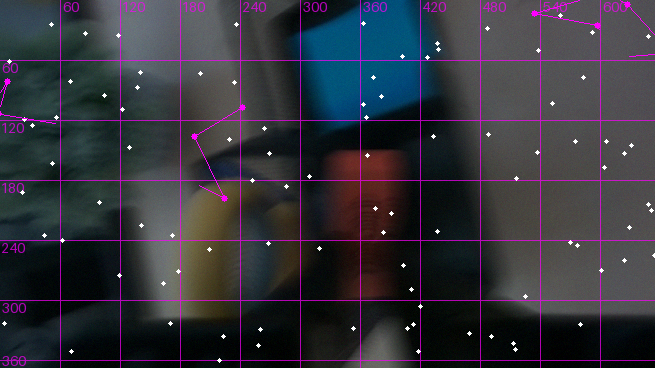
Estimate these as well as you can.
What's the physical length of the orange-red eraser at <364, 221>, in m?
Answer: 0.048 m.
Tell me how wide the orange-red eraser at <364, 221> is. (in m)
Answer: 0.019 m.
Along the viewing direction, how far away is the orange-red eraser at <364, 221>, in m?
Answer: 0.103 m.
